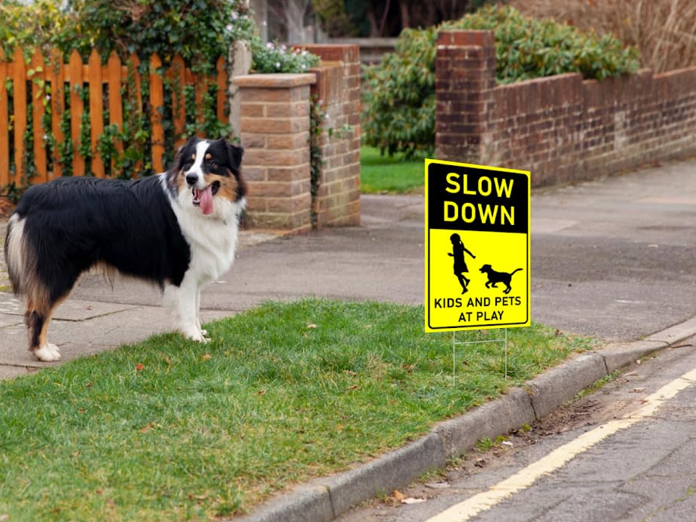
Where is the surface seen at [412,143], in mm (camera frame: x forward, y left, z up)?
(21005, -1009, 1841)

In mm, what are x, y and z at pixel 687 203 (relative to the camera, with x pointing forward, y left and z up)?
(17764, -4480, 760)

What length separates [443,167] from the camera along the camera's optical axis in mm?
7333

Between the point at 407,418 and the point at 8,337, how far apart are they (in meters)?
3.24

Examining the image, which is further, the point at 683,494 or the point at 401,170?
the point at 401,170

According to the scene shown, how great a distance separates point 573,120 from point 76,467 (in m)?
15.3

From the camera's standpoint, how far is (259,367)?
760cm

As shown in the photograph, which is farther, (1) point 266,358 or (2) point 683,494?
(1) point 266,358

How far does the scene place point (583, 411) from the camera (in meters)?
7.81

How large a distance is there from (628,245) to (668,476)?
24.9 feet

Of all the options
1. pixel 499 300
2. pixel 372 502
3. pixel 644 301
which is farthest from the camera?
pixel 644 301

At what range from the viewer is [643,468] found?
258 inches

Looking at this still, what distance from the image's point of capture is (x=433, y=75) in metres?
20.3

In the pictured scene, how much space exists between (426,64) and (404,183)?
114 inches

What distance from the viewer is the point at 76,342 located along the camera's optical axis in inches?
344

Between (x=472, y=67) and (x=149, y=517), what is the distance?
12.8m

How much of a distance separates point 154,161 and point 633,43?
40.8 feet

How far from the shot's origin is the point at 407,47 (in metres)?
21.0

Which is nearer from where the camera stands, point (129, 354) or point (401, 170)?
point (129, 354)

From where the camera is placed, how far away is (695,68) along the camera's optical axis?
24.4 m

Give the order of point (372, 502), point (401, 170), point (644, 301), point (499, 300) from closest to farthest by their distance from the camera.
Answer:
point (372, 502)
point (499, 300)
point (644, 301)
point (401, 170)

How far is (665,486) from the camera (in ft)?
20.5

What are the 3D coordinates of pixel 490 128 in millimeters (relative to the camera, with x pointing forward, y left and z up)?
(17712, -1880, 1750)
